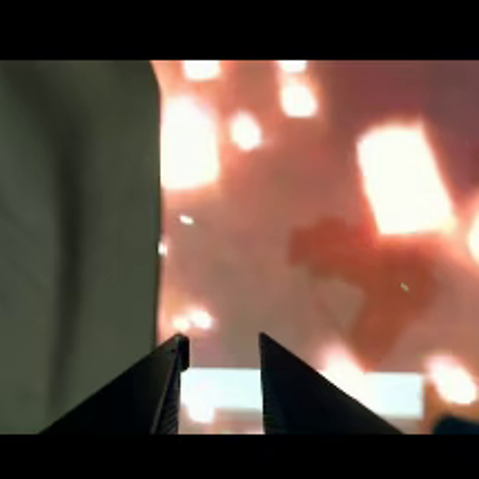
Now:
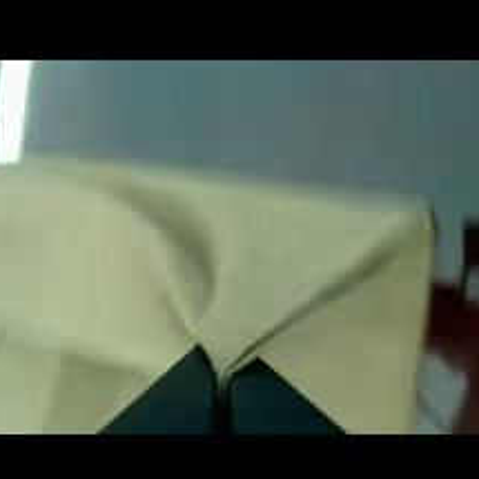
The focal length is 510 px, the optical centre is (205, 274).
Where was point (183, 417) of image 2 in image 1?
on the gripper
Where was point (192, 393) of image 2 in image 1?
on the gripper
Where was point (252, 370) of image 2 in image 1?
on the gripper
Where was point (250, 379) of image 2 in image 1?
on the gripper
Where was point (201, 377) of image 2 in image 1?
on the gripper
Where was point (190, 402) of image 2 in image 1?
on the gripper
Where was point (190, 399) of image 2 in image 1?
on the gripper
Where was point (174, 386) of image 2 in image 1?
on the gripper
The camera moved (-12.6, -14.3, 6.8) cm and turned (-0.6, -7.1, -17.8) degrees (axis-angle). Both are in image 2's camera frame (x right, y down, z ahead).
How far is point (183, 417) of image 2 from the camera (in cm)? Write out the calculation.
Match in image 1: it moves with the camera, so can't triangulate
Estimated depth: about 10.8 cm
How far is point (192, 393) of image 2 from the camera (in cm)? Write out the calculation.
Match in image 1: it moves with the camera, so can't triangulate
Estimated depth: about 12.0 cm
